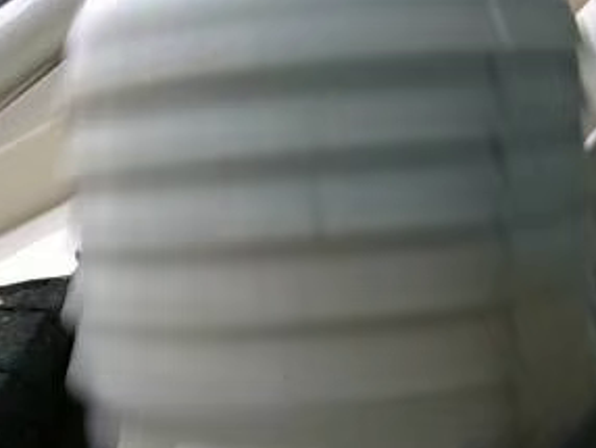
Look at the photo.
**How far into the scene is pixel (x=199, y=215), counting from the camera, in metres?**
0.073 m

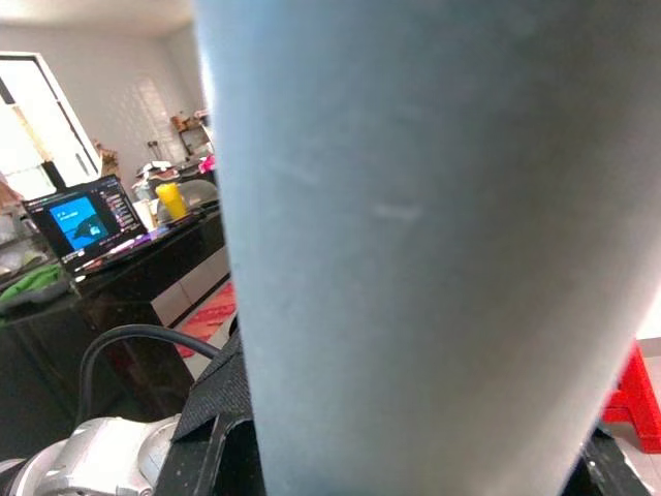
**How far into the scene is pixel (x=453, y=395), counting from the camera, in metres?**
0.054 m

